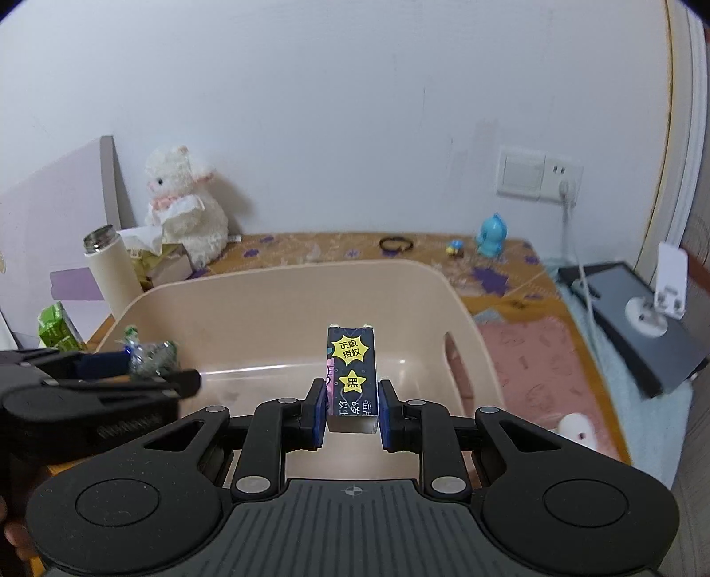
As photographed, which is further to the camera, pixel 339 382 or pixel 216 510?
pixel 339 382

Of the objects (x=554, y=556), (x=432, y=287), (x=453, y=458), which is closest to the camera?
(x=554, y=556)

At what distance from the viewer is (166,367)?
185 mm

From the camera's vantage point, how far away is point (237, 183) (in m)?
0.576

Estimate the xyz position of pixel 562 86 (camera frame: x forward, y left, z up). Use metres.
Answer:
(0.384, -0.351, 0.380)

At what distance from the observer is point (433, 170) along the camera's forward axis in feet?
1.728

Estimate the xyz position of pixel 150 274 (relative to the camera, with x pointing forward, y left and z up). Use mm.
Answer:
(441, 319, 54)

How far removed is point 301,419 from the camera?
9.6 centimetres

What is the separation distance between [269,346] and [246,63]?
0.475 meters

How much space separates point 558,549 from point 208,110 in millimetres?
673

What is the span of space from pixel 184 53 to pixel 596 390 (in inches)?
31.97

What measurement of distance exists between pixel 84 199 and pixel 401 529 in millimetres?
833

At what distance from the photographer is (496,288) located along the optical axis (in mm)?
452

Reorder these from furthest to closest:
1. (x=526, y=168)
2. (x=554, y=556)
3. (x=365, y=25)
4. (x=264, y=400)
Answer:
(x=526, y=168) > (x=365, y=25) > (x=264, y=400) > (x=554, y=556)

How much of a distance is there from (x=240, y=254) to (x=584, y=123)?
26.85 inches

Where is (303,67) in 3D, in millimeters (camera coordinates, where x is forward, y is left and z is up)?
(430, 86, 396)

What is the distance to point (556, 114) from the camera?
41.9cm

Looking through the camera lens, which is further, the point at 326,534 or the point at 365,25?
the point at 365,25

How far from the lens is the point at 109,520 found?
36mm

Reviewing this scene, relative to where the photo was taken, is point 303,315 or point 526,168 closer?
point 303,315

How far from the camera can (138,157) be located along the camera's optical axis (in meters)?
0.540

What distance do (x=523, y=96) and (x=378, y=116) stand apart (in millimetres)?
253

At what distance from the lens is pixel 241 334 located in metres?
0.333
